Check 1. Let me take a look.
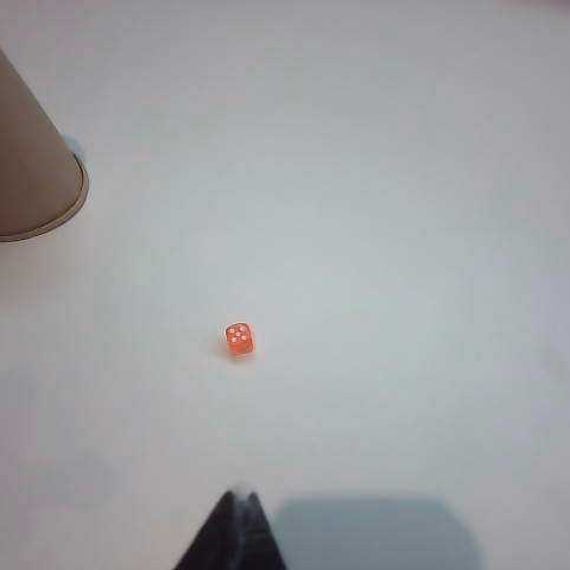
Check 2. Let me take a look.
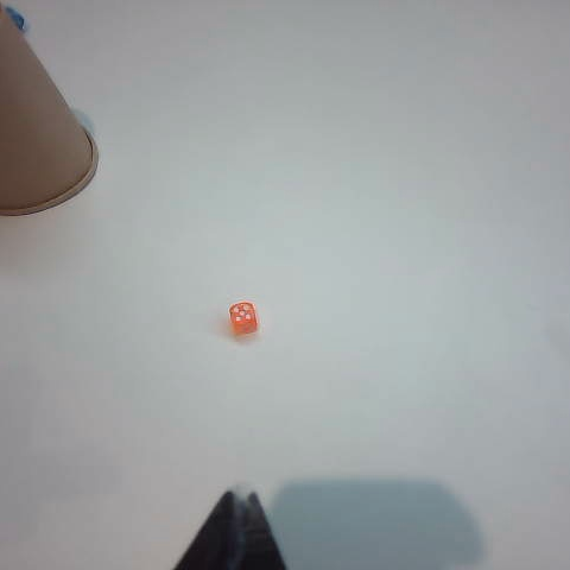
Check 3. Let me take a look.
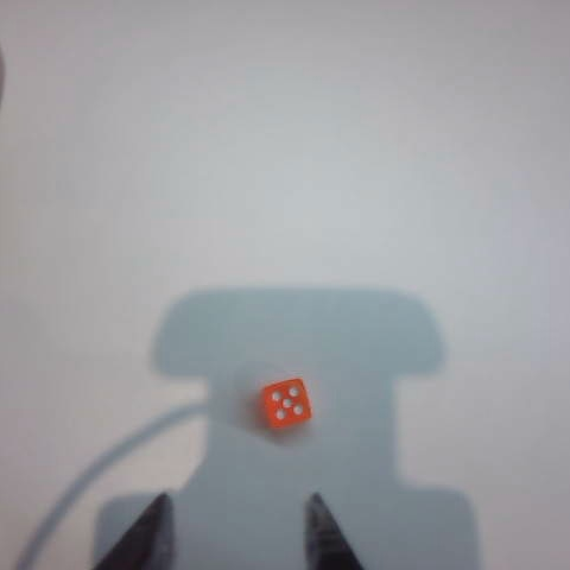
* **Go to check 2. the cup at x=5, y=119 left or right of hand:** Left
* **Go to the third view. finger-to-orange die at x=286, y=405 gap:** 0.05m
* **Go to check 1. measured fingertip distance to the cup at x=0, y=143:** 0.24m
